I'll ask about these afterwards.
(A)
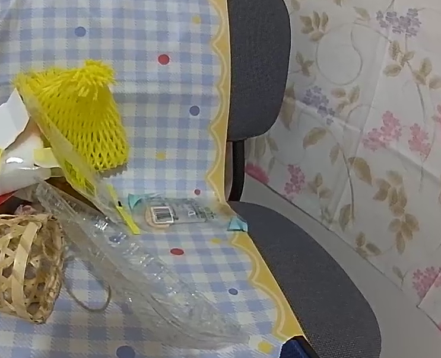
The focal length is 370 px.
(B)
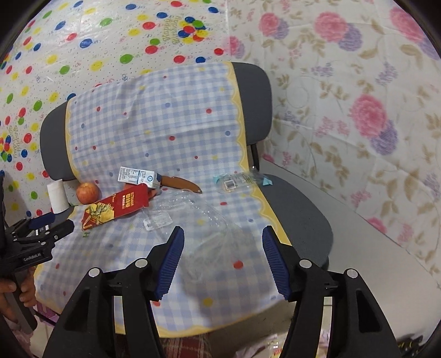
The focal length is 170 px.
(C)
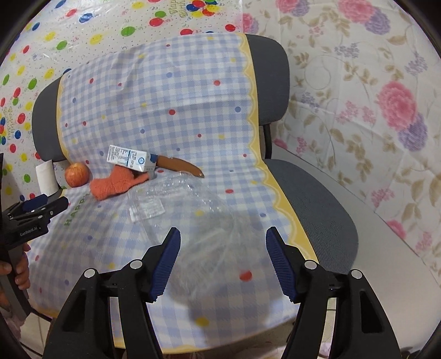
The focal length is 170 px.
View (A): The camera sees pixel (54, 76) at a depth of 0.406m.
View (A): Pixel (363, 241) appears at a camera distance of 0.582m.
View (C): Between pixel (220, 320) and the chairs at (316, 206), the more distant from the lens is the chairs at (316, 206).
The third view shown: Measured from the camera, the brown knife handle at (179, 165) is 0.391m away.
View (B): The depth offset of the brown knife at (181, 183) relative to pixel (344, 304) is 0.427m.
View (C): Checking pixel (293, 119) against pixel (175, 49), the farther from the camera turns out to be pixel (293, 119).
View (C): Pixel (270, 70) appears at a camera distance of 0.346m.
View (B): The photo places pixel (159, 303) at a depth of 0.206m.
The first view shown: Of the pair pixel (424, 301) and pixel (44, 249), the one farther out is pixel (424, 301).
